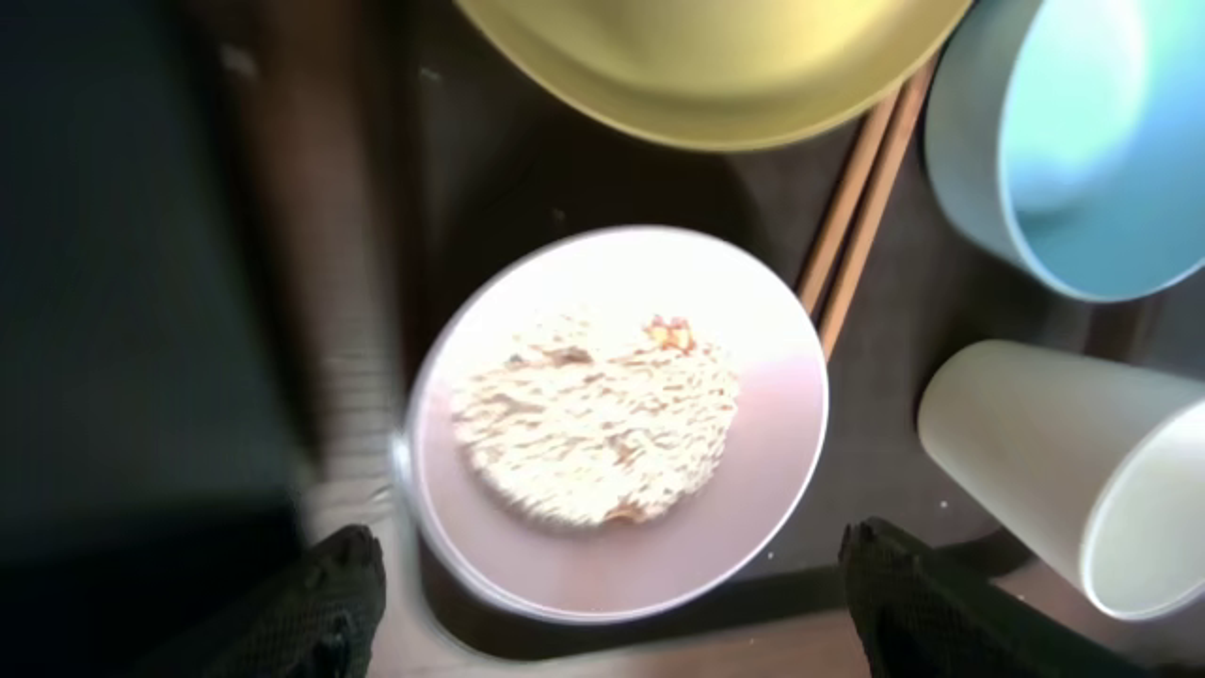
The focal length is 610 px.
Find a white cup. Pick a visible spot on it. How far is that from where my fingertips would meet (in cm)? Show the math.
Where the fingertips would meet: at (600, 556), depth ≈ 9.5 cm
White cup: at (1060, 432), depth ≈ 18.7 cm
Forward = object depth − fingertip depth = 18.7 − 9.5 = 9.2 cm
Right of the fingertips ≈ 14.1 cm
Down from the fingertips ≈ -0.5 cm
Total distance = √(forward² + right² + down²) = √(9.2² + 14.1² + (-0.5)²) = 16.8 cm
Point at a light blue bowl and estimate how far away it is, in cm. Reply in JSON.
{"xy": [1064, 123], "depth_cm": 22.5}
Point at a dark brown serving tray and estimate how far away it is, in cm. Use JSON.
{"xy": [530, 177], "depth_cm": 18.7}
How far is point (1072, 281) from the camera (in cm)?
19.7
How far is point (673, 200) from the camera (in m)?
0.200
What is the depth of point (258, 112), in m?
0.163
